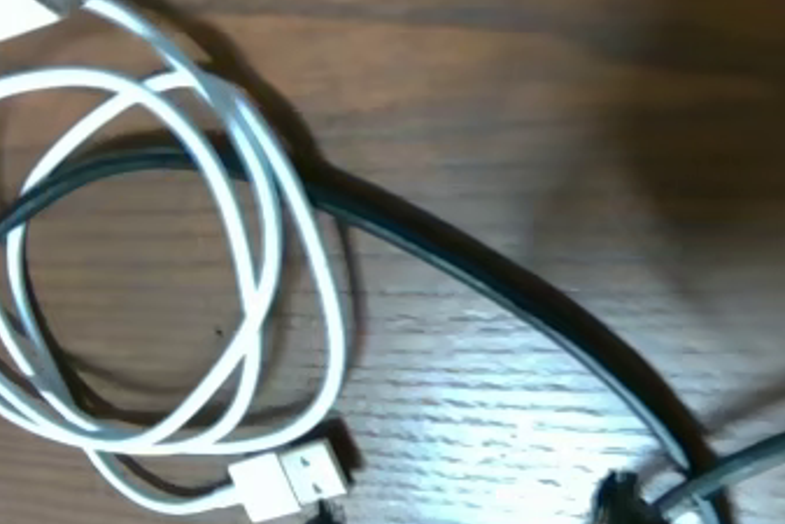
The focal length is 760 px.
[INFO] width of the white plug at (290,478) in scene: 13 millimeters.
